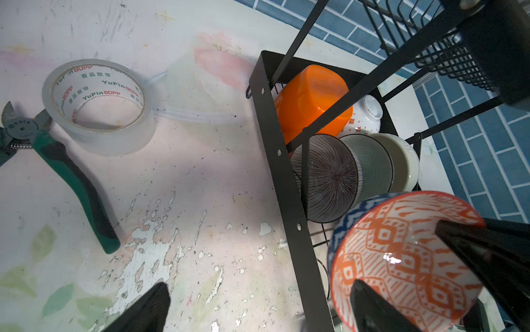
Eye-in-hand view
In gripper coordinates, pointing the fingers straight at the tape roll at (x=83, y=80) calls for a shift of 20 cm to the left and 9 cm up.
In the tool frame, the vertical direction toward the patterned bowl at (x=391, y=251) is down.
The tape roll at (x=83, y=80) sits 28 cm from the gripper's fingertips.
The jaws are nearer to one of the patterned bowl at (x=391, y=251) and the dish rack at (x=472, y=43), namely the patterned bowl.
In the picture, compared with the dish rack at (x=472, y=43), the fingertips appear lower.
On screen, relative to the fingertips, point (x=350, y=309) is lower.
